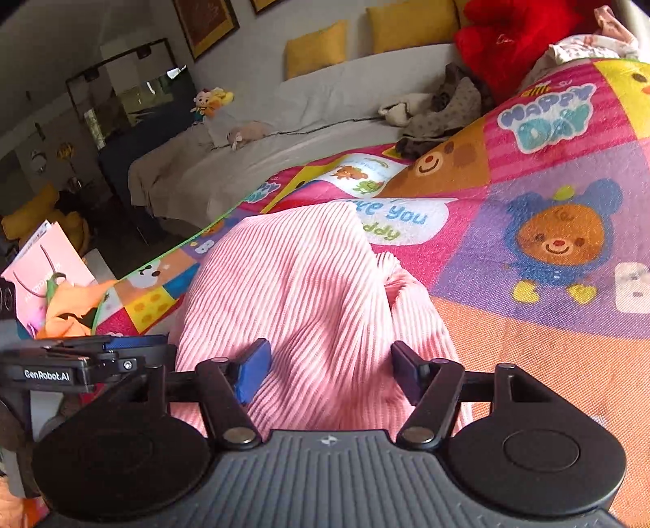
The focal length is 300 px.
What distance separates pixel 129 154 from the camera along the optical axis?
173.9cm

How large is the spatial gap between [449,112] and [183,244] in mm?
735

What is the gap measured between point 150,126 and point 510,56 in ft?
7.414

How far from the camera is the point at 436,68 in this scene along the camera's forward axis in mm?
804

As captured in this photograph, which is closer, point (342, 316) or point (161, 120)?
point (342, 316)

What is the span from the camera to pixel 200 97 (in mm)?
1791

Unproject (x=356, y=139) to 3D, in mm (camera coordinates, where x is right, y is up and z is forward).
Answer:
(85, 411, 848)

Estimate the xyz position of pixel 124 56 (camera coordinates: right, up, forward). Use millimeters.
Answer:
(-1765, 1904, 1643)

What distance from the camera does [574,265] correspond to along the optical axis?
0.566 feet

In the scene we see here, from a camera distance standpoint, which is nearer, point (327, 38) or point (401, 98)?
point (401, 98)

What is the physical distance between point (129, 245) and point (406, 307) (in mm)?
2568

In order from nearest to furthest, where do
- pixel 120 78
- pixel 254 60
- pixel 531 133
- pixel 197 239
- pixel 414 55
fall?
pixel 531 133 < pixel 197 239 < pixel 414 55 < pixel 254 60 < pixel 120 78

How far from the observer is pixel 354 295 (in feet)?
0.466

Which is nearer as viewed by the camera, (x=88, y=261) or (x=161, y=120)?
(x=88, y=261)

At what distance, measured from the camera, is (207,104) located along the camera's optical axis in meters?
1.787

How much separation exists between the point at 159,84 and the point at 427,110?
98.02 inches

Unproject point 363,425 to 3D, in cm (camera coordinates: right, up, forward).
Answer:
(1.5, -6.2, 11.4)

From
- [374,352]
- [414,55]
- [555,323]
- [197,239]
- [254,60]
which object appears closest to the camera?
[374,352]

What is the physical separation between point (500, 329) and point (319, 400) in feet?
0.404

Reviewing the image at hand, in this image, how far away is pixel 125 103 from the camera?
188.0 centimetres

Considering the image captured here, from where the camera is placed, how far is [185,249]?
26.84 inches

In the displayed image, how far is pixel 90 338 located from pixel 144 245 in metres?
2.218

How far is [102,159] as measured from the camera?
162.5 cm
